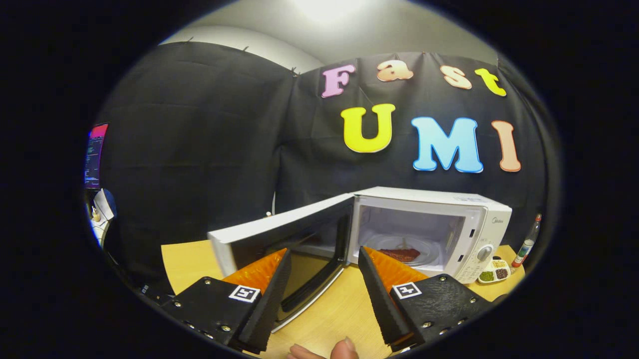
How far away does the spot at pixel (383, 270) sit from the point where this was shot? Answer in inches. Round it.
around 4 in
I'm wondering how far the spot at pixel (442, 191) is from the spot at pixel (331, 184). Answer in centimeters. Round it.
around 57 cm
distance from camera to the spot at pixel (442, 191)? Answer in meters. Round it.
around 0.57 m
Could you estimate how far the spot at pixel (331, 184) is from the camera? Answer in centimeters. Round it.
around 90 cm
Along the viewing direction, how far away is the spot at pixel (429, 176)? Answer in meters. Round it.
around 0.61 m
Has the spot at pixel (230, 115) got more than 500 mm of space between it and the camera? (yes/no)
yes
